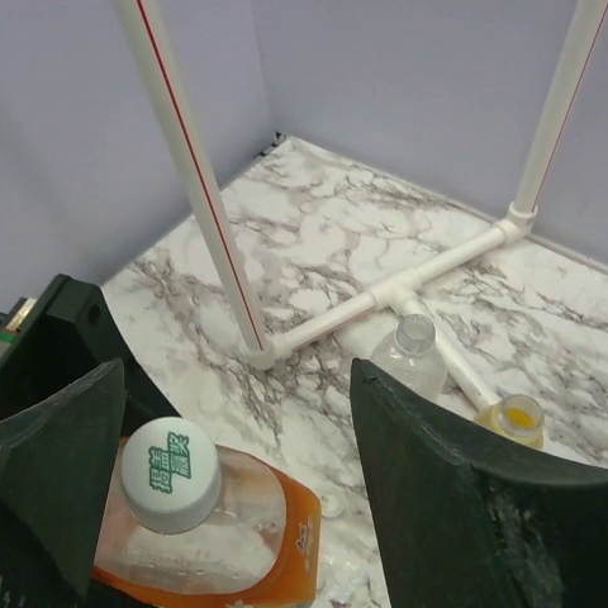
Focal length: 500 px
If this photo were printed on thin paper and held up to a light, would the pale translucent bottle cap seen at [416, 335] look to the right or left of the slender yellow bottle seen at [517, 418] when seen from the front? Return JSON. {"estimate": "left"}
Suppose another picture is butted against this photo's right edge. Is the orange bottle seen at [207, 528] nearer that shared border than the opposite edge? Return JSON. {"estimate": "no"}
If a photographer sorted just the orange bottle seen at [207, 528] and the slender yellow bottle seen at [517, 418] into near and far layers, would the slender yellow bottle seen at [517, 418] go in the background or the foreground? Return JSON. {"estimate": "the background"}
Tap the orange bottle seen at [207, 528] on its side farthest from the pale translucent bottle cap seen at [416, 335]. Does it scoot right or left as the camera sees it? Return JSON. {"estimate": "right"}
Where would you grab the slender yellow bottle seen at [517, 418], its right or left side, to pull it out toward the nearest side edge of the image? Return JSON. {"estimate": "right"}
